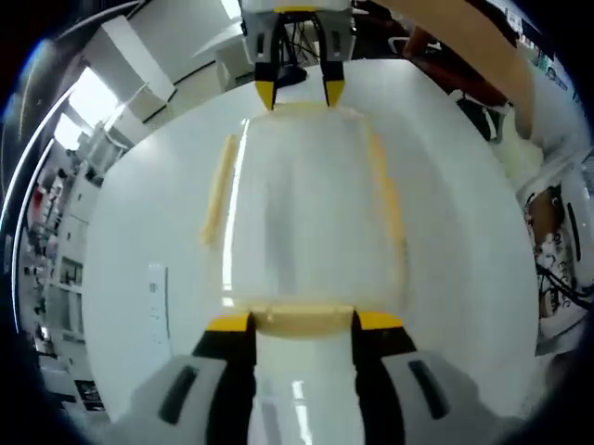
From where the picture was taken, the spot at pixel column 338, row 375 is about 15.8 centimetres away.
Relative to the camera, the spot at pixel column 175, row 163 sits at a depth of 34.5 centimetres.
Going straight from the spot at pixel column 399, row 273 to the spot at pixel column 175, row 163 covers 44.5 centimetres.
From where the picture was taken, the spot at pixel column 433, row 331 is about 15.0 centimetres away.
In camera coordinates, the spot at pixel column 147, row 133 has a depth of 216.4 centimetres.
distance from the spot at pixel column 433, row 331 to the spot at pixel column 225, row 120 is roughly 49.8 centimetres
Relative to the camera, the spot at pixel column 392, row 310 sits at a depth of 17.2 centimetres.
